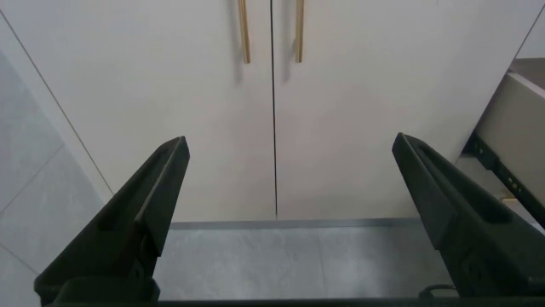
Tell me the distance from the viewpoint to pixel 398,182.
611 mm

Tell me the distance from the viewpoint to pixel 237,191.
615 mm

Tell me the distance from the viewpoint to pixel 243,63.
417 mm

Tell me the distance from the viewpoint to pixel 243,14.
355 mm

